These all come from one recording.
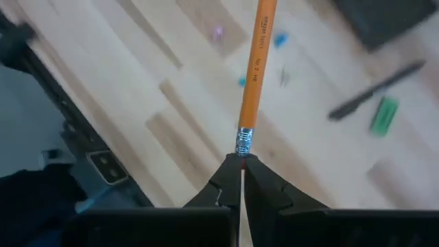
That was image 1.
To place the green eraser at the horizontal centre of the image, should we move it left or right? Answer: left
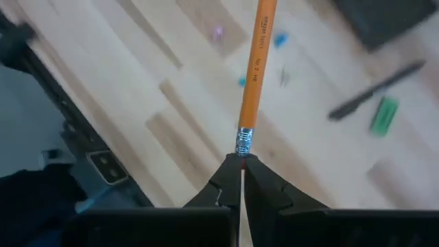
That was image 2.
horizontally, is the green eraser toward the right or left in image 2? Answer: right
